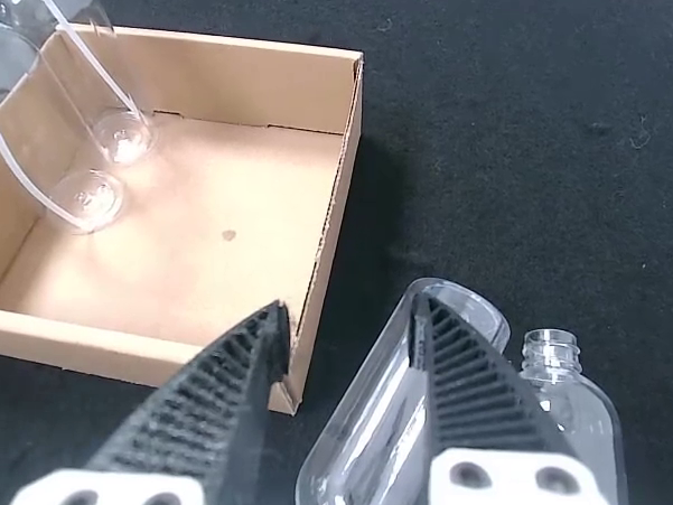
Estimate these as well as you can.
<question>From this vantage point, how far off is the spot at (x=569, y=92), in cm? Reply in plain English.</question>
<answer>27.8 centimetres, roughly.</answer>
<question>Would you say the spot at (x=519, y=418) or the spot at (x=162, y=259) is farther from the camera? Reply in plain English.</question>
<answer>It's the spot at (x=162, y=259).</answer>
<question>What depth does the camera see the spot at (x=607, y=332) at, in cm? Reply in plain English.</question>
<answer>About 21.2 centimetres from the camera.</answer>
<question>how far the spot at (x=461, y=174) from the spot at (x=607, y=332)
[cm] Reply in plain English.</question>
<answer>~9.7 centimetres</answer>
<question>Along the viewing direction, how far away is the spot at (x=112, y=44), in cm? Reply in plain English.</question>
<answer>The depth is 23.3 centimetres.</answer>
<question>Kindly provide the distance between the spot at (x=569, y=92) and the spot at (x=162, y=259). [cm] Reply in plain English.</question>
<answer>Close to 22.9 centimetres.</answer>
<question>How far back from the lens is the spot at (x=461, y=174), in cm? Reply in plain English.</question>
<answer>The depth is 25.4 centimetres.</answer>
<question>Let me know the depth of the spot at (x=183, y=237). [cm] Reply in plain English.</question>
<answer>Close to 23.7 centimetres.</answer>
